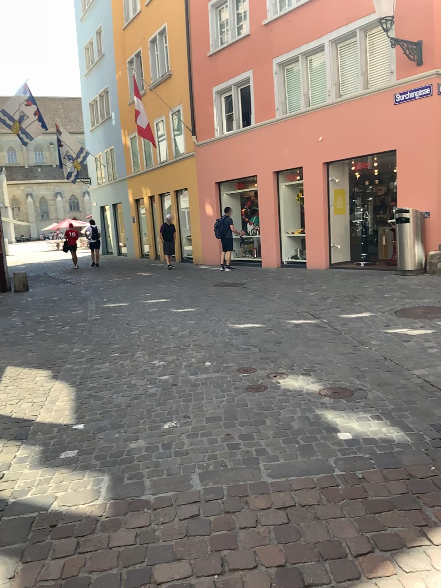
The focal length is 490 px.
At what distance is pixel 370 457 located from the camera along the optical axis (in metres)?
2.61

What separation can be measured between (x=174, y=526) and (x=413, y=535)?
38.6 inches

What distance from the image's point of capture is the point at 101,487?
8.22ft

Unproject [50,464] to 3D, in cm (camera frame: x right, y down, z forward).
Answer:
(-98, 99, 283)

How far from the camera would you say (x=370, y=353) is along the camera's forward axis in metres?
4.50

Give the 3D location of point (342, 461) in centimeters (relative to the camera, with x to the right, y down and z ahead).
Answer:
(63, 89, 258)

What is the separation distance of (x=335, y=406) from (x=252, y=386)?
0.76 meters

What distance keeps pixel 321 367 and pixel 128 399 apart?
163 centimetres

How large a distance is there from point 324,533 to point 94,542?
957 mm

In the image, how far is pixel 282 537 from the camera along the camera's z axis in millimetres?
1979

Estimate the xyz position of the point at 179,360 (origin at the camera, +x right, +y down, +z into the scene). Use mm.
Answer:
(-410, 663, 4758)

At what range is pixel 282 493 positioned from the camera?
2.31 meters

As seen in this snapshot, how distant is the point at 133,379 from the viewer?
427 centimetres

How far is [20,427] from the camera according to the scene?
11.2 feet

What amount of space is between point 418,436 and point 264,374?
1.50m

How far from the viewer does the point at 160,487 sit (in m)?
2.44

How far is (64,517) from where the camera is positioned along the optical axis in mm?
2279
